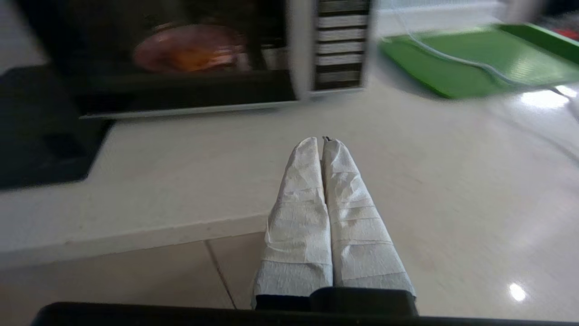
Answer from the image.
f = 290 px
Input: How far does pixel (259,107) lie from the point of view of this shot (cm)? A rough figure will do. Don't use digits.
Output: fifty-two centimetres
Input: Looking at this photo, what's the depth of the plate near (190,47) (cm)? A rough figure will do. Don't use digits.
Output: forty-two centimetres
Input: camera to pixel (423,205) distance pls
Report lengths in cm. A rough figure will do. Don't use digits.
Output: thirty-nine centimetres
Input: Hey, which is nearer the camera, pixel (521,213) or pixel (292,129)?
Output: pixel (521,213)
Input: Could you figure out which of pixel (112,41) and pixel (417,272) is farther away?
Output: pixel (112,41)
